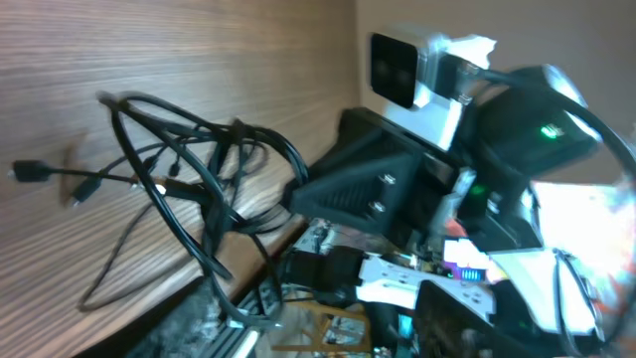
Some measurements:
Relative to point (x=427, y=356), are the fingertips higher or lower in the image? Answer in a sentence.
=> The fingertips are higher in the image.
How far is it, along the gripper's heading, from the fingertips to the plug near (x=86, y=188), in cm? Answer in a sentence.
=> Along the tool axis, the plug near (x=86, y=188) sits beyond the tool tip by 18.7 cm.
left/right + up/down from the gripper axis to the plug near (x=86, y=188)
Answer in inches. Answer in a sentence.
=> In the gripper frame, pointing the fingers straight at the plug near (x=86, y=188) calls for a shift of 8.3 in left and 2.5 in down.
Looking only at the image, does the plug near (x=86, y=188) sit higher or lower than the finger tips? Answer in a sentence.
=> In the image, the plug near (x=86, y=188) appears higher than the finger tips.
